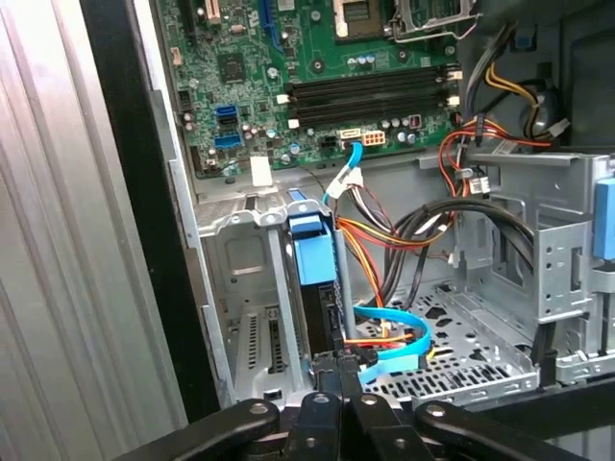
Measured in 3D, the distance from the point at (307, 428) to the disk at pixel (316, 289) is 13.0 cm.
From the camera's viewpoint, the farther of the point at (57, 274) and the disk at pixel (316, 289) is the point at (57, 274).
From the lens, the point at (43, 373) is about 37.4 cm away.
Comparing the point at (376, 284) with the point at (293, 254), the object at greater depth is the point at (376, 284).
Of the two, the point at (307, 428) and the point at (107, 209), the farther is the point at (107, 209).
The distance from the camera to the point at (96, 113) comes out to 32.8 cm.
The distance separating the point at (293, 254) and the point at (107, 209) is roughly 22.0 cm.
